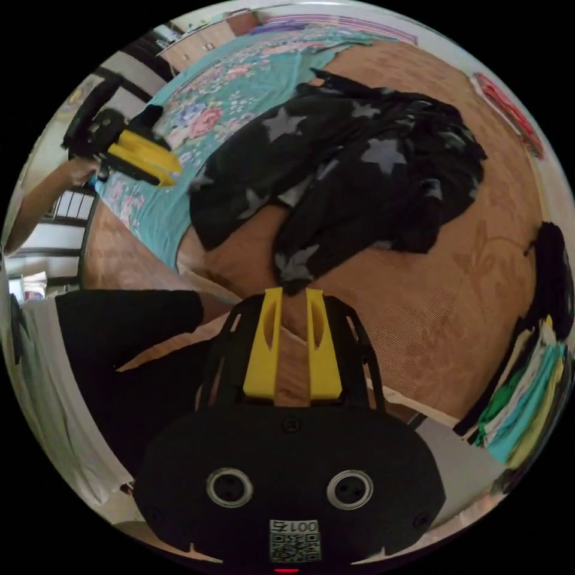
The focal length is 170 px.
**Question:** Give me the depth of the point at (188, 166).
**Answer:** 283 millimetres

**Question:** Give me the range from the camera to the point at (230, 262).
**Answer:** 250 millimetres

**Question:** What's the camera depth reading for the point at (330, 423)?
**Answer:** 44 millimetres

